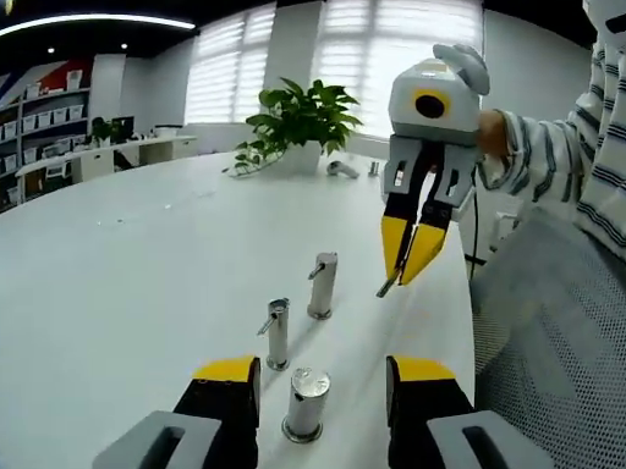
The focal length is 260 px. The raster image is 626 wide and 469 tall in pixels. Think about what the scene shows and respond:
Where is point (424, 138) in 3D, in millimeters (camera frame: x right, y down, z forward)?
(94, -82, 194)

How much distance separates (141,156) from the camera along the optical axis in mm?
3139

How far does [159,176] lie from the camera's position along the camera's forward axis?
738mm

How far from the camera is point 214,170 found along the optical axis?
854mm

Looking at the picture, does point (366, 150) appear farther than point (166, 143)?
No

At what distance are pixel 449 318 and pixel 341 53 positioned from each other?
2.77 metres

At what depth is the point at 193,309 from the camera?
0.753ft

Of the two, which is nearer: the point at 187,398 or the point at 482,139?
the point at 187,398

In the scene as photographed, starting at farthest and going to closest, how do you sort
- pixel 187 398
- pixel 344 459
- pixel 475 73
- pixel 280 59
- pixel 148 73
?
1. pixel 148 73
2. pixel 280 59
3. pixel 475 73
4. pixel 344 459
5. pixel 187 398

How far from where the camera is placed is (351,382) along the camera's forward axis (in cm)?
17.6

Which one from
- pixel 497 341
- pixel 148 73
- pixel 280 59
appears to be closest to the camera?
pixel 497 341

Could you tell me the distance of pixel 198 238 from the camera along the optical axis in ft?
1.21

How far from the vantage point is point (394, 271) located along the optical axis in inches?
6.92

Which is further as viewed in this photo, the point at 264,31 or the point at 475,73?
the point at 264,31

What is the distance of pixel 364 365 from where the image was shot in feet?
0.63

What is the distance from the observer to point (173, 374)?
0.514ft

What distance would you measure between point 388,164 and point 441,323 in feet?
0.59

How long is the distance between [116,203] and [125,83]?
16.975 feet

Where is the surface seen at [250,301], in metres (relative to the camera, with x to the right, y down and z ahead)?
(-0.066, 0.069, 0.256)

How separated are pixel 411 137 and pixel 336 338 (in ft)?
0.63

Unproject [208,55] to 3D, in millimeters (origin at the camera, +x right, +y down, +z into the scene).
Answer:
(-1603, -2750, 3012)

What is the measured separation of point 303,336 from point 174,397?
126mm

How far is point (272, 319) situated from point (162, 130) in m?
3.88
